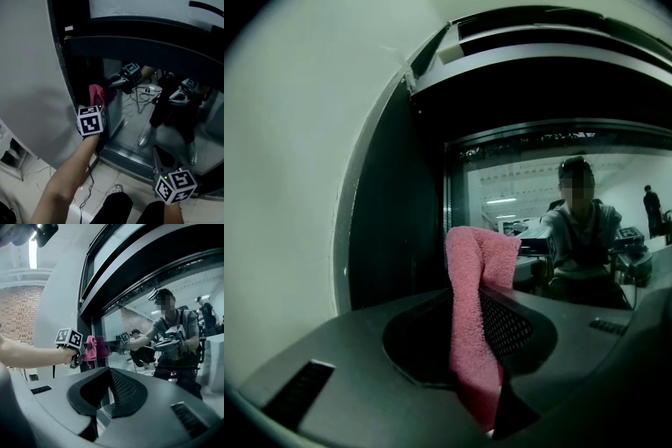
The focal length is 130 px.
Operator: The spot at pixel x=476, y=276 is it farther from camera than the spot at pixel x=514, y=310? True or false?
Robot: True.
Operator: How far from the camera would you say the pink cloth at x=465, y=293 is? Tell me briefly.
Robot: Maybe 3.6 in.
Operator: Say the depth of the spot at pixel x=464, y=241. Tell me briefly.
Robot: 4.1 in.
Operator: Does the camera see the spot at pixel x=559, y=322 from a shorter distance than the spot at pixel x=492, y=272? True or false?
Robot: True.
